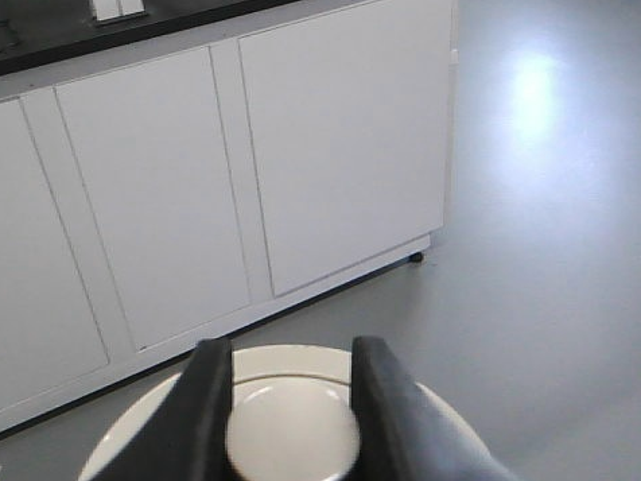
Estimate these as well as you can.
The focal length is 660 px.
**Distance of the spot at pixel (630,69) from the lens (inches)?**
107.1 inches.

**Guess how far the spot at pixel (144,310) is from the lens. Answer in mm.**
1413 millimeters.

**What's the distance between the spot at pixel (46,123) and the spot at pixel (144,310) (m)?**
0.471 meters.

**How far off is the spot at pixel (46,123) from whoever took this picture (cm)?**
111.2 centimeters.

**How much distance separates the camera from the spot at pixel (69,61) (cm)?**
107.8 centimeters.

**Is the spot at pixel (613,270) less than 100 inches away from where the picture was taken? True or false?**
True.

